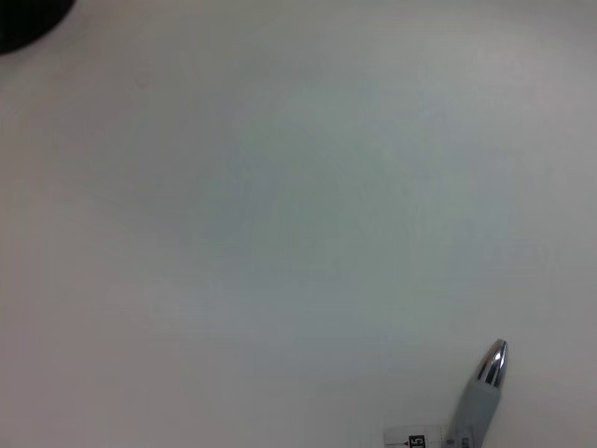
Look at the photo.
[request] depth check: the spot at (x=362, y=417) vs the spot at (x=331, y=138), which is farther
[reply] spot at (x=331, y=138)
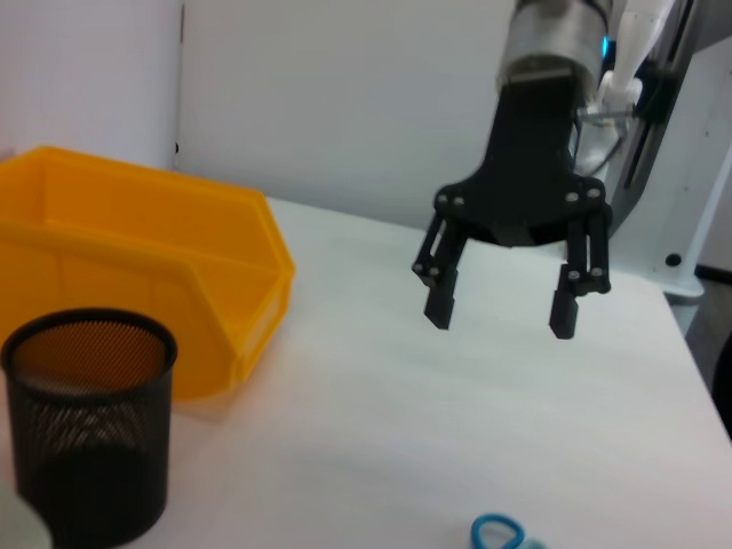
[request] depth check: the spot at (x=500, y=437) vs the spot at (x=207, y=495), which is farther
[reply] spot at (x=500, y=437)
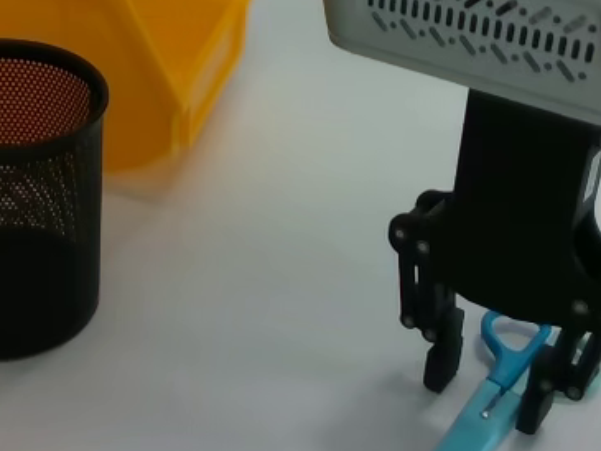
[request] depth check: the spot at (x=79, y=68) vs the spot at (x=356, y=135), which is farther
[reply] spot at (x=356, y=135)
